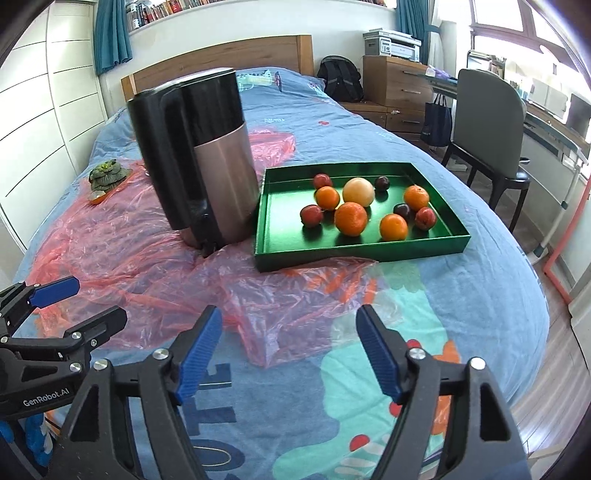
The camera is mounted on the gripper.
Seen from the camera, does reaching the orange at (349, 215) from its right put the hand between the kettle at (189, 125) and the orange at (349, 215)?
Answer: No
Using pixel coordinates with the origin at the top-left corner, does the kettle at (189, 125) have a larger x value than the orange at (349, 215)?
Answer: No
